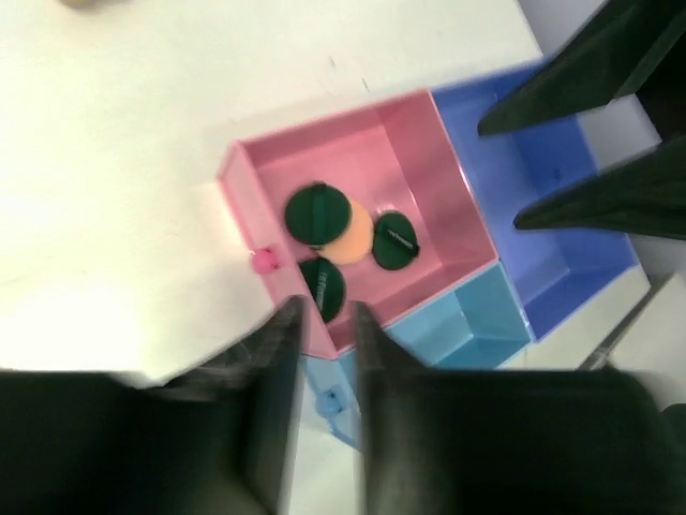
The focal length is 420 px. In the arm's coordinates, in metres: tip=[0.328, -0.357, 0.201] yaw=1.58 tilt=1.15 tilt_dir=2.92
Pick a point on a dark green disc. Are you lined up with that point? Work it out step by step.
Dark green disc: at (317, 211)
Where the gripper would land if lowered straight down: (225, 330)
Gap right in the image ≈ 0.058 m
Gap up in the image ≈ 0.090 m
Image right, in the arm's axes = (cos(yaw), sin(yaw)) = (cos(1.58), sin(1.58)) = (-0.009, 1.000)
Image up, in the arm's axes = (-sin(yaw), cos(yaw)) = (-1.000, -0.009)
Move = gap right · image right + gap up · image up = 0.058 · (-0.009, 1.000) + 0.090 · (-1.000, -0.009) = (-0.091, 0.057) m
New position = tip + move = (0.328, -0.357) + (-0.091, 0.057) = (0.237, -0.300) m
Length of the move = √((-0.091)² + 0.057²) = 0.107 m
Lined up (within 0.02 m)? 0.107 ≥ 0.02, so no
